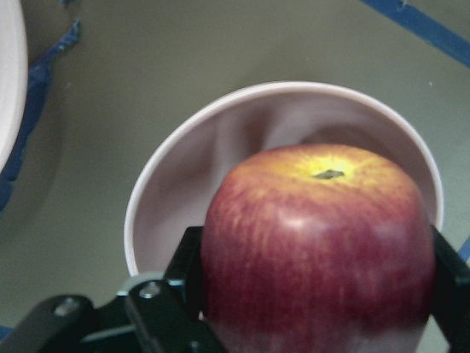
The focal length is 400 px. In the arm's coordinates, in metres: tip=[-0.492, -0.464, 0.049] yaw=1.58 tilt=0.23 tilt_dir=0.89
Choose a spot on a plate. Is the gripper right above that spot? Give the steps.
Plate: at (14, 62)
Going straight down, the gripper lands at: (308, 243)
Gap right in the image ≈ -0.101 m
Gap up in the image ≈ 0.073 m
Image right, in the arm's axes = (cos(yaw), sin(yaw)) = (cos(1.58), sin(1.58)) = (-0.009, 1.000)
Image up, in the arm's axes = (-sin(yaw), cos(yaw)) = (-1.000, -0.009)
Move = gap right × image right + gap up × image up = -0.101 × (-0.009, 1.000) + 0.073 × (-1.000, -0.009) = (-0.072, -0.102) m
Goal = tip + move = (-0.492, -0.464) + (-0.072, -0.102) = (-0.564, -0.566) m
Length of the move = √((-0.072)² + (-0.102)²) = 0.125 m
Lined up (within 0.02 m)? 0.125 ≥ 0.02, so no
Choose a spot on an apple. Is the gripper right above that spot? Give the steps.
Apple: at (317, 250)
Going straight down, the gripper lands at: (308, 243)
Gap right in the image ≈ -0.008 m (as if seen from straight overhead; perspective puts the point's pixel right of the landing spot)
Gap up in the image ≈ 0.027 m
Image right, in the arm's axes = (cos(yaw), sin(yaw)) = (cos(1.58), sin(1.58)) = (-0.009, 1.000)
Image up, in the arm's axes = (-sin(yaw), cos(yaw)) = (-1.000, -0.009)
Move = gap right × image right + gap up × image up = -0.008 × (-0.009, 1.000) + 0.027 × (-1.000, -0.009) = (-0.027, -0.008) m
Goal = tip + move = (-0.492, -0.464) + (-0.027, -0.008) = (-0.519, -0.472) m
Length of the move = √((-0.027)² + (-0.008)²) = 0.028 m
Lined up (within 0.02 m)? 0.028 ≥ 0.02, so no
